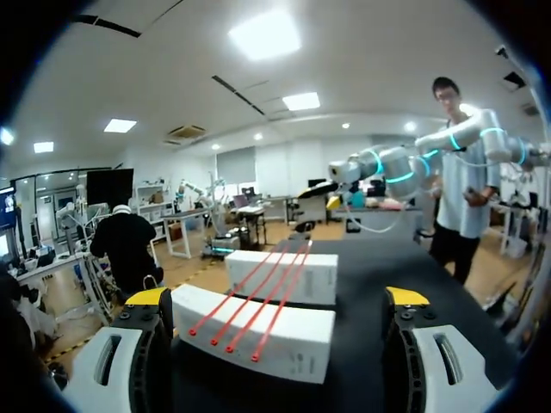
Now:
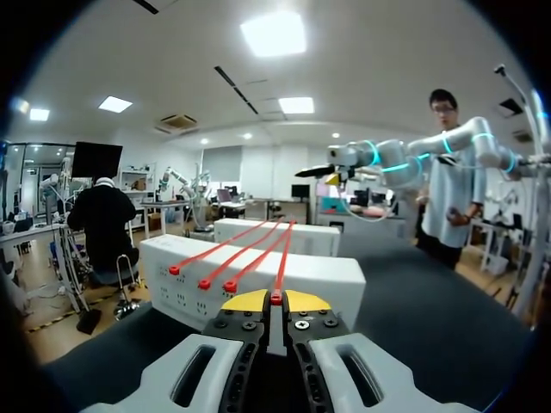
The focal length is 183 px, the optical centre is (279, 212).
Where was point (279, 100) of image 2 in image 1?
[283, 99]
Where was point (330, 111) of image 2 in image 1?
[336, 103]
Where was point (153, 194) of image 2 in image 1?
[171, 205]
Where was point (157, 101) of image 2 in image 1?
[162, 116]
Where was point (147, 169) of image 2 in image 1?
[162, 181]
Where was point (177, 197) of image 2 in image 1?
[196, 205]
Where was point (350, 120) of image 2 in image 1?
[358, 109]
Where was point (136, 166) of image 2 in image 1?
[151, 180]
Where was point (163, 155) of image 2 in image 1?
[176, 165]
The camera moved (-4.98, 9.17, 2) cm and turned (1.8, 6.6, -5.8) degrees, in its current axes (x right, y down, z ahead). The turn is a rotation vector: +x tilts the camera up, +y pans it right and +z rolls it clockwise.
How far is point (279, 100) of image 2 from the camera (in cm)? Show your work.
In image 1: (283, 99)
Lens distortion: too large to triangulate
Estimated depth: about 277.9 cm
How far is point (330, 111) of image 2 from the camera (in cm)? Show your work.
In image 1: (336, 103)
Lens distortion: too large to triangulate
Estimated depth: about 312.7 cm
